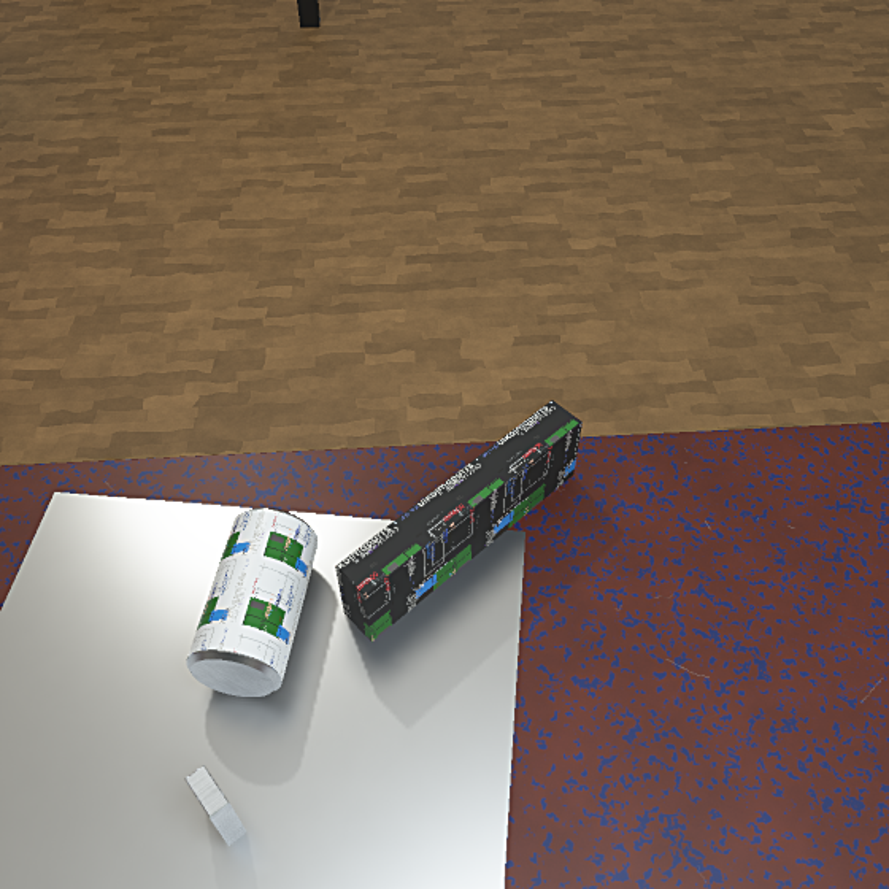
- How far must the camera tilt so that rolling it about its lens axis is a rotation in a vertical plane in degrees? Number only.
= 51
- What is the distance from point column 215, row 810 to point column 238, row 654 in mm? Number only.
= 98
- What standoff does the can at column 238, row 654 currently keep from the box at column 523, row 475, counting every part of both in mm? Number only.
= 26
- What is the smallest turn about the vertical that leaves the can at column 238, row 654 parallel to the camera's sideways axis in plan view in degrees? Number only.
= 82
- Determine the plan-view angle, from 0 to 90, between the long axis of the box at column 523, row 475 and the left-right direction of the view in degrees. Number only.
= 43
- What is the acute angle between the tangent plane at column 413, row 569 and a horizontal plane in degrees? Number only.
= 90
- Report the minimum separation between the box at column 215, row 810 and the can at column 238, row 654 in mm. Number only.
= 67
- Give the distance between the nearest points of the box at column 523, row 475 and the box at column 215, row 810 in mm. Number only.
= 144
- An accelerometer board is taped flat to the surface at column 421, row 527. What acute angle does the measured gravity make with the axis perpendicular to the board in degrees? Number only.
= 0
